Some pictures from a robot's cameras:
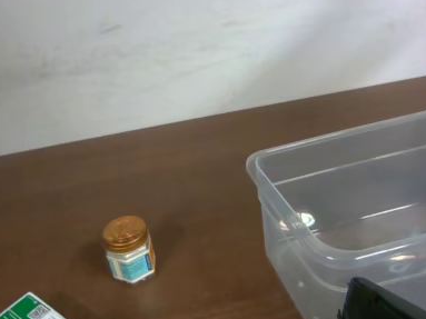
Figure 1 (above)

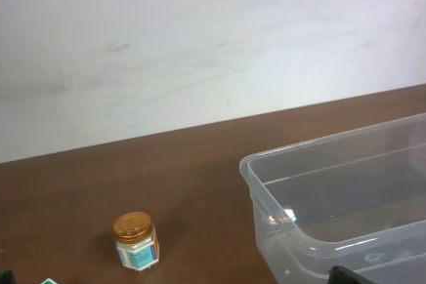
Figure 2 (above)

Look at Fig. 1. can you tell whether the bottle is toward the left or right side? Left.
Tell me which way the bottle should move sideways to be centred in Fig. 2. Right.
